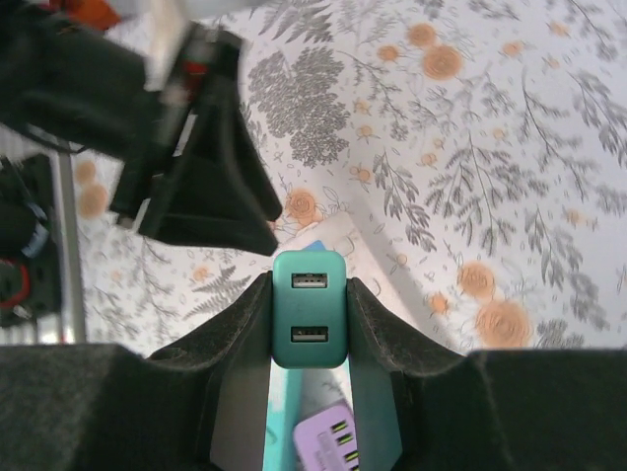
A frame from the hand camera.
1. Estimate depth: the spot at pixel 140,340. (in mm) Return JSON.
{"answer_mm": 379}
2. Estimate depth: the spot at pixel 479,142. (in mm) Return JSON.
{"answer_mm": 361}
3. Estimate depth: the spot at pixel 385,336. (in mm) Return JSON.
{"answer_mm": 87}
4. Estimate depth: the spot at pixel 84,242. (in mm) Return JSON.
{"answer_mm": 424}
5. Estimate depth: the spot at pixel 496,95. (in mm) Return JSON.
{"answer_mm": 370}
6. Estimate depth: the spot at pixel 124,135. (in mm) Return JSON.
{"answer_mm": 188}
